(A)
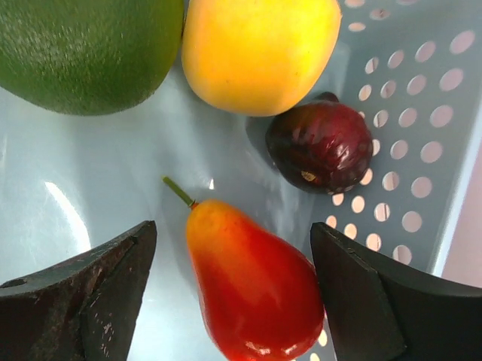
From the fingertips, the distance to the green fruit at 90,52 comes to 9 centimeters.
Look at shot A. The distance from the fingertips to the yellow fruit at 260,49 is 8 centimeters.
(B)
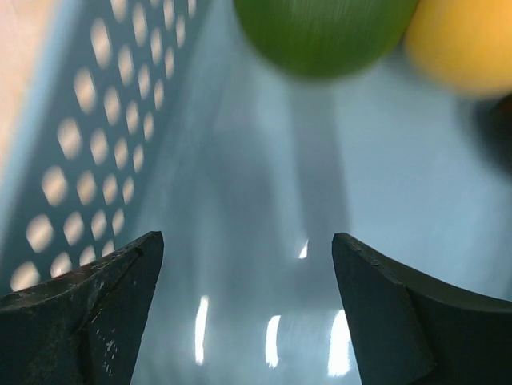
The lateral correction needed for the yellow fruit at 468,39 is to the right.
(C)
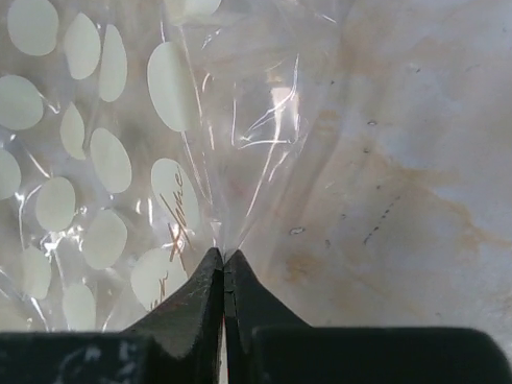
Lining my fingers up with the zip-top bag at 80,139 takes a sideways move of 8 centimeters to the left.
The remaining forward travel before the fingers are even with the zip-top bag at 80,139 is 8 centimeters.
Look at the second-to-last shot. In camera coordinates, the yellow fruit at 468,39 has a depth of 12 centimeters.
